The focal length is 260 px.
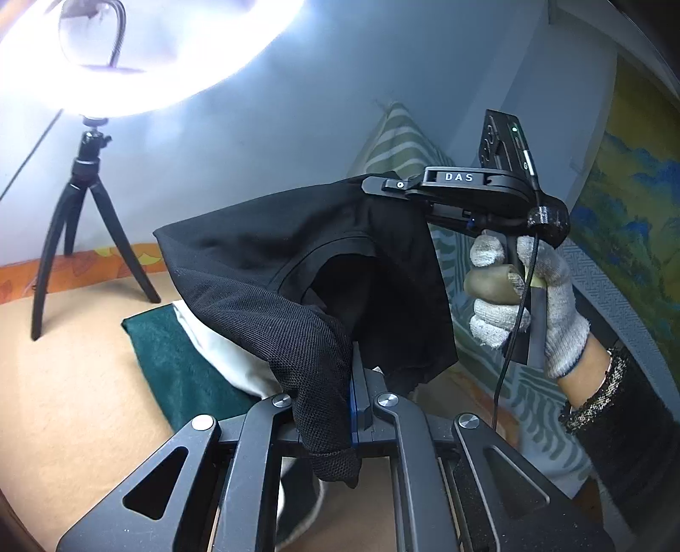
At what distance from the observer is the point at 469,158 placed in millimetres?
910

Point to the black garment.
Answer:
(306, 263)

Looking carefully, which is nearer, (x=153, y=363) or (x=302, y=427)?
(x=302, y=427)

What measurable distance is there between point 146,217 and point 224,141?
160 mm

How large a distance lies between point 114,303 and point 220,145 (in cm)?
26.3

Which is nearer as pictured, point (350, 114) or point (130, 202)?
point (130, 202)

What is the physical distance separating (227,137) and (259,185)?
11.6 cm

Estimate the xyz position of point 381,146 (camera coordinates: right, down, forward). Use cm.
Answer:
(10.1, -30.0, 51.6)

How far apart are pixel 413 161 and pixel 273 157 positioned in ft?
0.972

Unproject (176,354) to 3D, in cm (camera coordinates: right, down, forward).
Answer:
(-12.2, 5.6, 16.8)

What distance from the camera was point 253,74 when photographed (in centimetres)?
27.1

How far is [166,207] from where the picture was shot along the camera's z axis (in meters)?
0.315

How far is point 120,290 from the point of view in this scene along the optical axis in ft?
0.734

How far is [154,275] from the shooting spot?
0.942 ft

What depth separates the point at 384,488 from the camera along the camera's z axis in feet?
0.605

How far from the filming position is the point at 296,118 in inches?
14.99

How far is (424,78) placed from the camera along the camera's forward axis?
49.3cm
